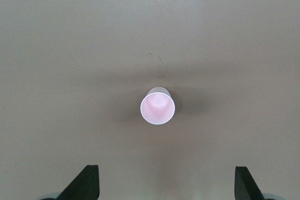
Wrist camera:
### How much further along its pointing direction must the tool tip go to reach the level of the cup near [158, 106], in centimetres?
It's 38.2 centimetres.

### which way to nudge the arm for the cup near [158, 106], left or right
Looks like left.

